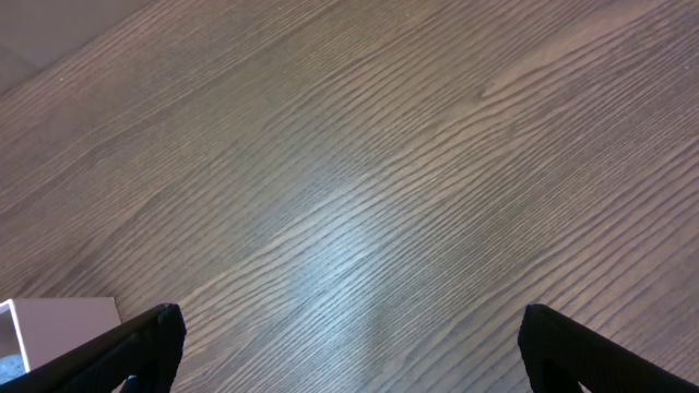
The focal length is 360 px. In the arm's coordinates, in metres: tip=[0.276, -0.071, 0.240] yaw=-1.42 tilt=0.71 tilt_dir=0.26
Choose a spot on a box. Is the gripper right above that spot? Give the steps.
Box: pixel (55, 328)
Where the gripper would land: (373, 304)
Gap right in the picture ≈ -0.258 m
Gap up in the picture ≈ -0.019 m
Picture right, in the arm's axes = (cos(yaw), sin(yaw)) = (cos(-1.42), sin(-1.42)) = (0.150, -0.989)
Picture up, in the arm's axes = (-sin(yaw), cos(yaw)) = (0.989, 0.150)
Move = gap right × picture right + gap up × picture up = -0.258 × (0.150, -0.989) + (-0.019) × (0.989, 0.150) = (-0.057, 0.252) m
New position = tip + move = (0.276, -0.071) + (-0.057, 0.252) = (0.219, 0.181) m
Length of the move = √((-0.057)² + 0.252²) = 0.258 m
Lined up (within 0.02 m)? 0.258 ≥ 0.02, so no
